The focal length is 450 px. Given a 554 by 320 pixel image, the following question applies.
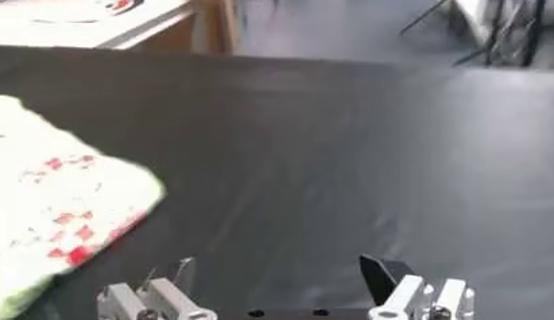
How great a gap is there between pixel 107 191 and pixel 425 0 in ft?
13.513

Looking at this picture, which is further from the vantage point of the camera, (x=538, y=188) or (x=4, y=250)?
(x=538, y=188)

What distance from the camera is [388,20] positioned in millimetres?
3539

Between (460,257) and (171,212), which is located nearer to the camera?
(460,257)

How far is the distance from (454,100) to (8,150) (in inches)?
18.11

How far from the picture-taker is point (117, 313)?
6.56 inches

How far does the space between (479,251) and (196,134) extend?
293 mm

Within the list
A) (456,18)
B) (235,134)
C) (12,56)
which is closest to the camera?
(235,134)

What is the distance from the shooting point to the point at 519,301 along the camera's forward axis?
0.874 ft

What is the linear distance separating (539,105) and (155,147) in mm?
399

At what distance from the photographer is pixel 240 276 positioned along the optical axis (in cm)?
29.8

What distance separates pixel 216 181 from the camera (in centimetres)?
39.5

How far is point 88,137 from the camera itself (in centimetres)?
48.4

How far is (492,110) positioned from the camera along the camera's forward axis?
46.9 cm

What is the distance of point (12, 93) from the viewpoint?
60.7 centimetres

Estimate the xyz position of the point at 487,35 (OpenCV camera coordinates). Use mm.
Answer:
(1335, -789, 2876)

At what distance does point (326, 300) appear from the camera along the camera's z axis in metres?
0.276

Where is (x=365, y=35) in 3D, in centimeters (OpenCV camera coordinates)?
(64.3, -90.3, 326.7)

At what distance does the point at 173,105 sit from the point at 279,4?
4.010m

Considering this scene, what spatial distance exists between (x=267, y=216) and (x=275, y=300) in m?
0.083

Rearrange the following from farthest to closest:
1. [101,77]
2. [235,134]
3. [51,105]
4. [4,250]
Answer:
1. [101,77]
2. [51,105]
3. [235,134]
4. [4,250]

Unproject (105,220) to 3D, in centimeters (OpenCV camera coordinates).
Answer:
(-13.1, 4.6, 33.4)

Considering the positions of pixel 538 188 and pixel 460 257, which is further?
pixel 538 188
